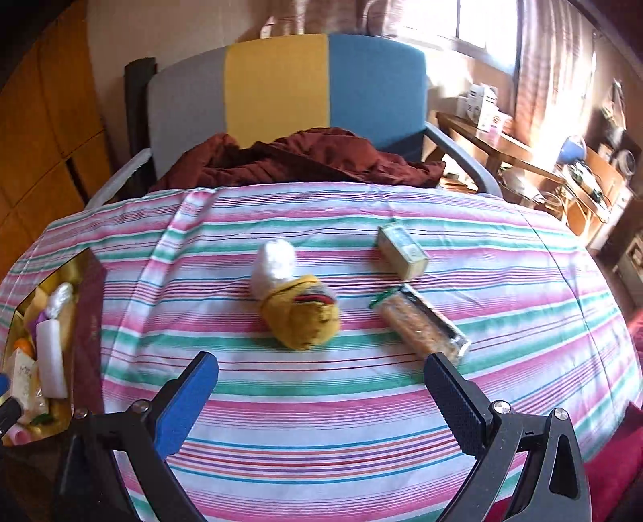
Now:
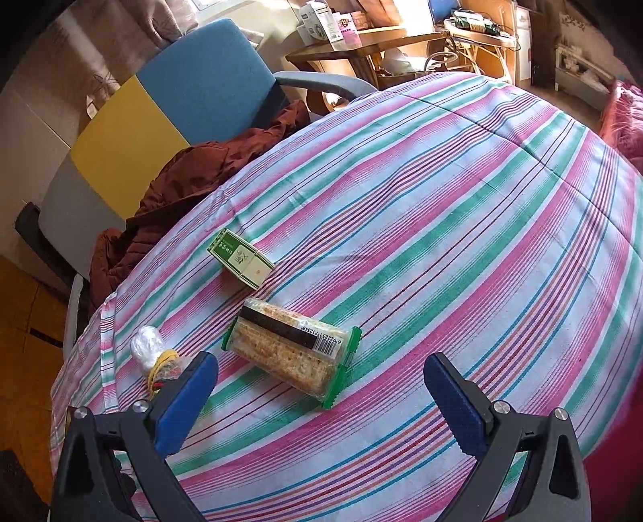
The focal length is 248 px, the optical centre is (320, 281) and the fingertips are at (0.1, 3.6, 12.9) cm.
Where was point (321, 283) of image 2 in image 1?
[452, 305]
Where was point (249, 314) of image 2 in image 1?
[408, 294]
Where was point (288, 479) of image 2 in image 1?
[384, 432]
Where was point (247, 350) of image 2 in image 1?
[395, 317]
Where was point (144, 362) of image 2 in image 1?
[270, 269]
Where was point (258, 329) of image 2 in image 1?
[413, 308]
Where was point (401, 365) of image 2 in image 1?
[485, 378]
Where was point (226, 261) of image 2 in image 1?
[399, 247]
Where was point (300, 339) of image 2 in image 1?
[445, 330]
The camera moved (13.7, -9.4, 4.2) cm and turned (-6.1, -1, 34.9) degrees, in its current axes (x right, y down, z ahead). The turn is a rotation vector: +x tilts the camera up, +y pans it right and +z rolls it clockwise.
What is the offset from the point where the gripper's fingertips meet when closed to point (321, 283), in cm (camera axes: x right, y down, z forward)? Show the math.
In image 1: (452, 305)
Lens distortion: too large to triangulate
Depth by eye ≈ 21.0 cm
Right of the camera = (x - centre x) × depth / focal length = (321 - 320) × 21.0 / 248 = 0.1 cm
Down from the camera = (y - centre y) × depth / focal length = (283 - 281) × 21.0 / 248 = 0.2 cm
From the fingertips = (right, down, depth) - fingertips = (0.1, 0.2, 21.0) - (0.1, 3.6, 12.9) = (0.0, -3.4, 8.1) cm
Between the fingers? no
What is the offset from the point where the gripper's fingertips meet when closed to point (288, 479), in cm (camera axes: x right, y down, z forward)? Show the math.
In image 1: (384, 432)
Lens distortion: too large to triangulate
Depth by eye ≈ 14.0 cm
Right of the camera ≈ -2.3 cm
Down from the camera ≈ 14.8 cm
From the fingertips = (right, down, depth) - fingertips = (-2.3, 14.8, 14.0) - (0.1, 3.6, 12.9) = (-2.4, 11.2, 1.1) cm
Between the fingers? no
